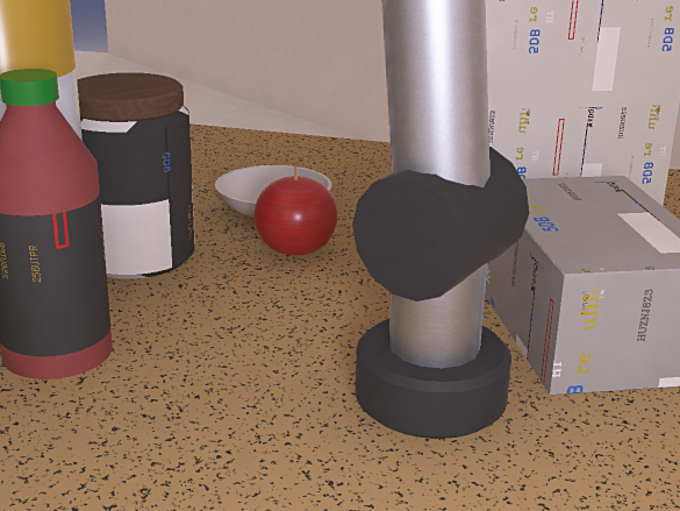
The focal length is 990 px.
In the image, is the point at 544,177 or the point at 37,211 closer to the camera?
the point at 37,211

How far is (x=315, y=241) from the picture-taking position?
0.718 meters

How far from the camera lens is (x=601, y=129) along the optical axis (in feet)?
2.250

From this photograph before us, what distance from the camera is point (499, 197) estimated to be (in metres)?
0.500

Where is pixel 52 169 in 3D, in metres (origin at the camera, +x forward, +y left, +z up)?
(0.529, 0.153, 0.046)

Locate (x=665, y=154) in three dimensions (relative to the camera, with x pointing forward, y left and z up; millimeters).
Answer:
(702, -232, 72)

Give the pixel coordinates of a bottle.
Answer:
(44, 235)

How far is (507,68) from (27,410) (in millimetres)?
369

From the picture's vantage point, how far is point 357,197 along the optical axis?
2.813 feet

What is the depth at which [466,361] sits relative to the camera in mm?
528

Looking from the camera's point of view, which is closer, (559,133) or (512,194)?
(512,194)

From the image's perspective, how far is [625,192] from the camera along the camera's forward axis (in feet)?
2.155

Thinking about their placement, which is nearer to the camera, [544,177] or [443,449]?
[443,449]

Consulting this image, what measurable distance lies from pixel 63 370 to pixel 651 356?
33.8 centimetres

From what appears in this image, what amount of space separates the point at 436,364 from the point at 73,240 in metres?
0.210

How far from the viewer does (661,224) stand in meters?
0.606

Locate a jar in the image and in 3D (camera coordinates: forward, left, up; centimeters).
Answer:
(141, 170), at (66.2, 13.3, 5.7)

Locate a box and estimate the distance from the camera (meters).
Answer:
(608, 290), 0.543 meters

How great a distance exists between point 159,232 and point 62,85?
0.132m

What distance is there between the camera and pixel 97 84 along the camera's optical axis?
2.235 ft
